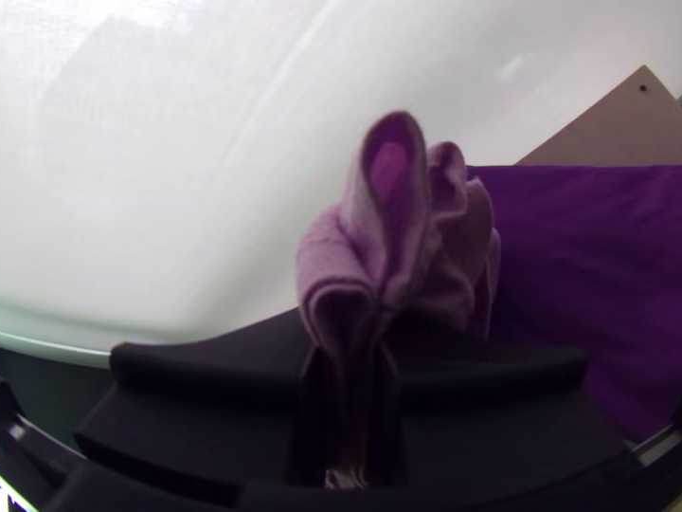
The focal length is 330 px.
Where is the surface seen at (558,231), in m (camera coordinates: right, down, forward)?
(0.152, -0.013, 0.191)

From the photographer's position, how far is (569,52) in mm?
217

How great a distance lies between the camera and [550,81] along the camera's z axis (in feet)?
0.825

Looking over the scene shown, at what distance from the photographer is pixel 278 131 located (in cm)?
27.7

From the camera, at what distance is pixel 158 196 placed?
320 mm

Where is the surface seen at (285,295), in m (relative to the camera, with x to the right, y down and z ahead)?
(-0.112, 0.081, 0.651)

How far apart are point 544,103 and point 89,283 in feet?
2.521

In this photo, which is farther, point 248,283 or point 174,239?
point 248,283

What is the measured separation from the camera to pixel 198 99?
22.5cm

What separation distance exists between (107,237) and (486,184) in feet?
1.525

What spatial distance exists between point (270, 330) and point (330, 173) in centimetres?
29.4

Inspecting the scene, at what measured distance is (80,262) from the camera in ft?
1.347

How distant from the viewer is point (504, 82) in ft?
0.834

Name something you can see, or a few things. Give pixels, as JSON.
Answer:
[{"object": "pink cloth", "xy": [386, 218]}]

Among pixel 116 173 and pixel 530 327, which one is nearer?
pixel 530 327

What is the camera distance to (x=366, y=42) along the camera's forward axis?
20.7cm

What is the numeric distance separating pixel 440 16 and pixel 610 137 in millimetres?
181
